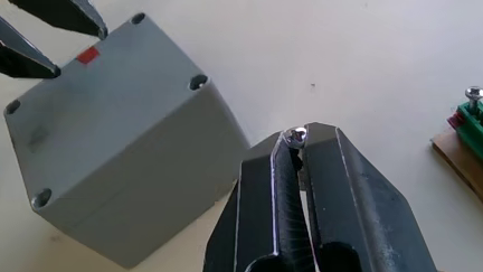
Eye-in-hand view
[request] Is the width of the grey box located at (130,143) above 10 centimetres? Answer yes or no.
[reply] no
